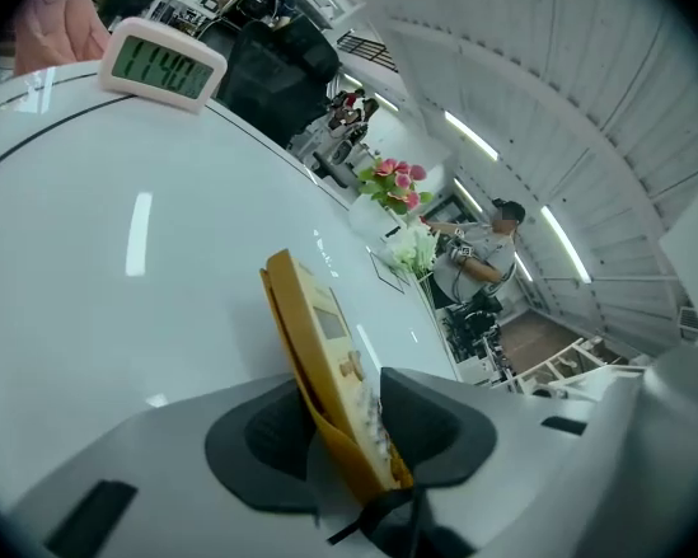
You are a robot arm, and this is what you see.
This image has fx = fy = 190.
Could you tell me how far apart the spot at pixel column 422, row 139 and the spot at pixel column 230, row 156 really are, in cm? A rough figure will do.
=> 524cm.
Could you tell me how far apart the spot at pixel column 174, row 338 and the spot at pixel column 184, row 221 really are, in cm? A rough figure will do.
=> 8cm.
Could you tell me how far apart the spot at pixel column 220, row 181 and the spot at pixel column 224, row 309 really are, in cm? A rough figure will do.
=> 13cm.
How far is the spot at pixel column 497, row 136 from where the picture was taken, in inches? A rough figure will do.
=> 89in.
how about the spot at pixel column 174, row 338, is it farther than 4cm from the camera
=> Yes.
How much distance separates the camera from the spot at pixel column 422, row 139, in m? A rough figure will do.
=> 3.84m.
